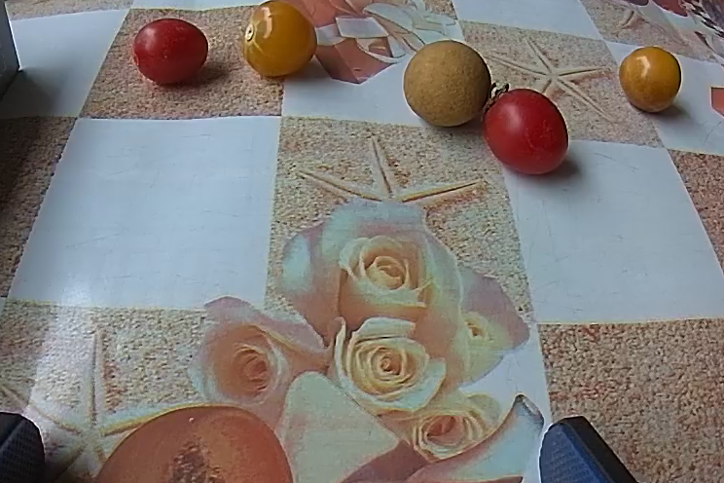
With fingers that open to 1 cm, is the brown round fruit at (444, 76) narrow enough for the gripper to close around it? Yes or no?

No.

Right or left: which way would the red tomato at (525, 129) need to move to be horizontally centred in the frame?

Left.

